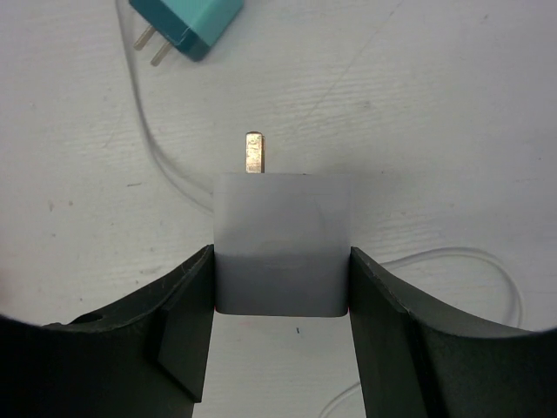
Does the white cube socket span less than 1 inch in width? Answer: no
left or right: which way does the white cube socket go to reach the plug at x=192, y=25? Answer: left
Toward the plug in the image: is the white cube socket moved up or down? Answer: up
